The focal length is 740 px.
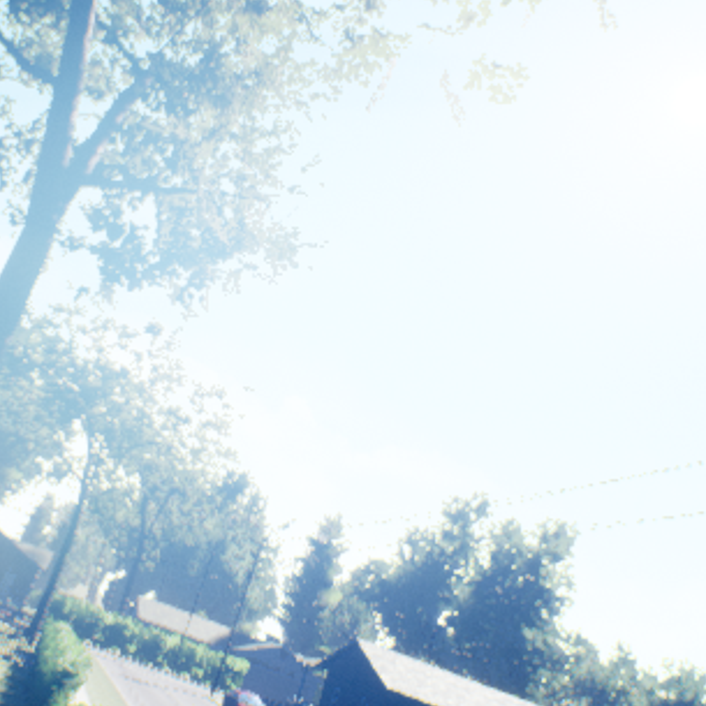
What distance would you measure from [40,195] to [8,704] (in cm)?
1854

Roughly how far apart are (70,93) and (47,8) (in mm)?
6346

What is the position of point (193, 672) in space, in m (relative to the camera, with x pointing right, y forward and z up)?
(-15.86, 73.55, -30.21)

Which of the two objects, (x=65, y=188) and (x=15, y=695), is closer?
(x=65, y=188)

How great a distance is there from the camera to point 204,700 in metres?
53.5

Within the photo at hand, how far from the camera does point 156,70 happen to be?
16722 mm

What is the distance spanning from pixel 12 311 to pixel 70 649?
18.0m

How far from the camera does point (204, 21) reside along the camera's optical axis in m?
18.7

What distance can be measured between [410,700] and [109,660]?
2418 centimetres

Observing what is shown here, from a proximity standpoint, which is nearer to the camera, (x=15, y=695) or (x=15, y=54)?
(x=15, y=54)

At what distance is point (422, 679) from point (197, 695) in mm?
17508

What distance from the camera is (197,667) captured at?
236ft

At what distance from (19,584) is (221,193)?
252 ft

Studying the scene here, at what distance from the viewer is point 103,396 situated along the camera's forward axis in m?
51.5

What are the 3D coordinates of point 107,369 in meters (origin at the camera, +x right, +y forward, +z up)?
(-17.17, 50.15, -0.88)

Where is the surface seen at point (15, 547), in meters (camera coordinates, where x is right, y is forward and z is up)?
(-34.73, 74.81, -19.35)

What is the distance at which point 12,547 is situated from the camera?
74.7 meters

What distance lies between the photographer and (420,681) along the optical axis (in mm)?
47854

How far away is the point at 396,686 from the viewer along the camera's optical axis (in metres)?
45.1

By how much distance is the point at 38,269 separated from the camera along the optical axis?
1117cm
